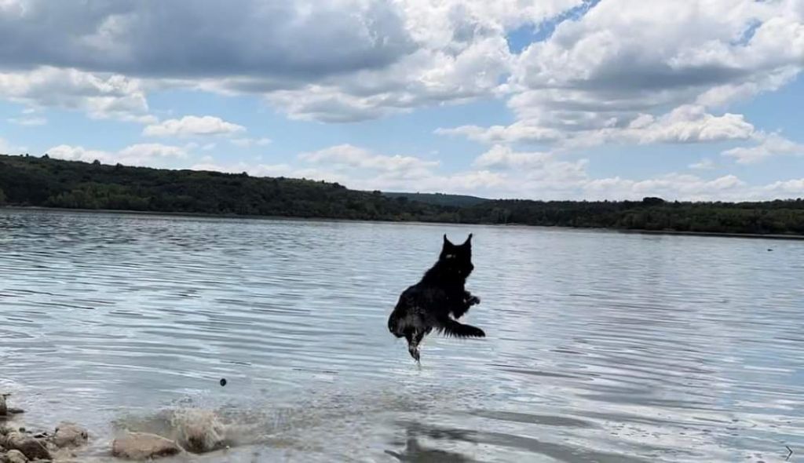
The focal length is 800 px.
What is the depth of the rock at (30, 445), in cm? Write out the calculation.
Endpoints: (4, 438), (52, 458)
Actual size ≈ 43.5 cm
Size in the image = √((52 − 4)² + (458 − 438)²) = 52 px
Distance from the camera = focal length × actual size ÷ size in the image = 800 × 43.5 ÷ 52 = 669.2 cm
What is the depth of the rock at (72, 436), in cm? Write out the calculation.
Endpoints: (51, 434), (88, 434)
Actual size ≈ 34.1 cm
Size in the image = 88 − 51 = 37 px
Distance from the camera = focal length × actual size ÷ size in the image = 800 × 34.1 ÷ 37 = 737.3 cm
